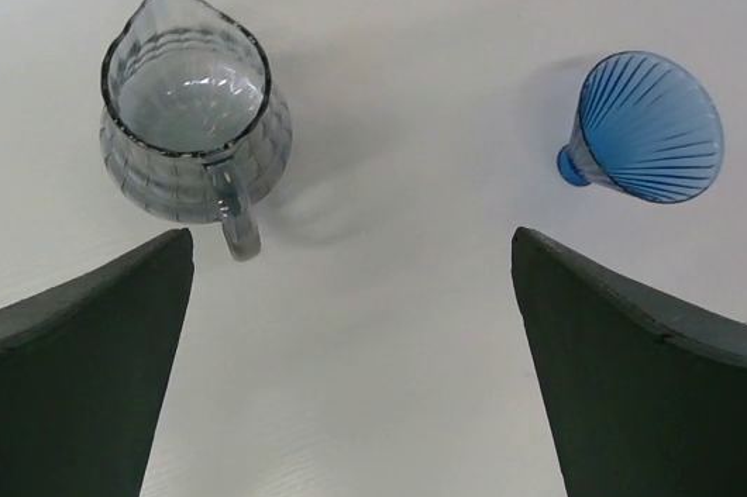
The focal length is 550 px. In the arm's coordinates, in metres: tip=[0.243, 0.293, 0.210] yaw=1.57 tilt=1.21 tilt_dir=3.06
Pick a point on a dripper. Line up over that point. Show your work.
Dripper: pixel (643, 128)
Spot straight below the gripper: (286, 302)
Offset right in the image ≈ 0.218 m
Offset up in the image ≈ 0.107 m
Image right, in the arm's axes = (cos(yaw), sin(yaw)) = (cos(1.57), sin(1.57)) = (0.001, 1.000)
Image up, in the arm's axes = (-sin(yaw), cos(yaw)) = (-1.000, 0.001)
Move = offset right × image right + offset up × image up = 0.218 × (0.001, 1.000) + 0.107 × (-1.000, 0.001) = (-0.107, 0.218) m
Goal = tip + move = (0.243, 0.293) + (-0.107, 0.218) = (0.136, 0.511) m
Distance to move = √((-0.107)² + 0.218²) = 0.243 m
Already lined up (within 0.02 m)? 0.243 ≥ 0.02, so no
